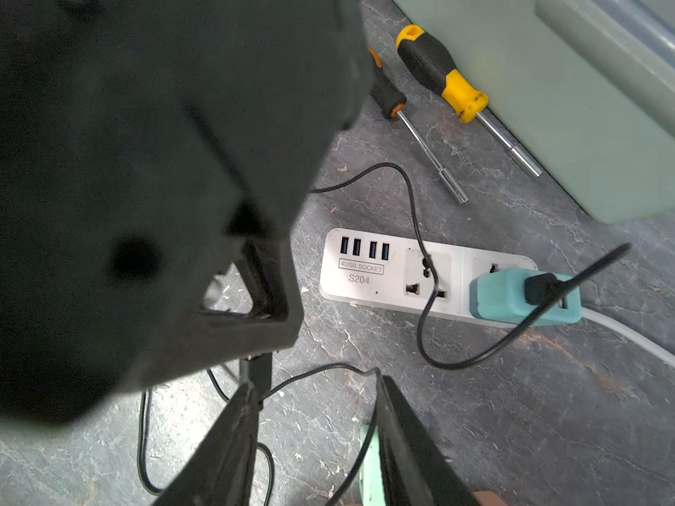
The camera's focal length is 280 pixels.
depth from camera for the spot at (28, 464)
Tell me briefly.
Somewhere near 19.2 centimeters.
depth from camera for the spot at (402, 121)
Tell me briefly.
Somewhere near 28.6 centimeters.
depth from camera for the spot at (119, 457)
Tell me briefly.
Somewhere near 19.8 centimeters.
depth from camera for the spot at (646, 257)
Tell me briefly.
Somewhere near 26.9 centimeters.
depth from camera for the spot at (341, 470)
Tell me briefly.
Somewhere near 20.9 centimeters.
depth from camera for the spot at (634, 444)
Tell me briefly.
Somewhere near 23.1 centimeters.
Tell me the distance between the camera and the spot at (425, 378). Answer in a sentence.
It's 23.0 centimeters away.
